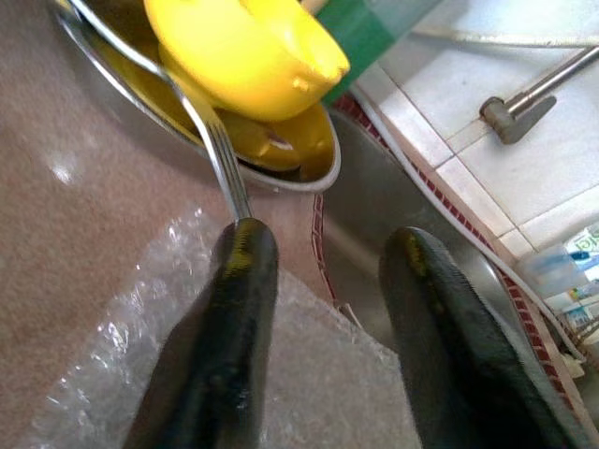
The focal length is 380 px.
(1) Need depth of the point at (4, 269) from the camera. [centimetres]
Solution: 10 centimetres
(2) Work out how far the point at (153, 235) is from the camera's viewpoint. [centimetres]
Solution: 12 centimetres
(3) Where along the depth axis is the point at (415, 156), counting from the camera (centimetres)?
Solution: 52 centimetres
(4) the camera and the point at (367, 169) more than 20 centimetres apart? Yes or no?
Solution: Yes
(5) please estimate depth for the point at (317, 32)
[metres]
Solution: 0.23 metres
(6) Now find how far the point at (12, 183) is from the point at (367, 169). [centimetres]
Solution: 40 centimetres
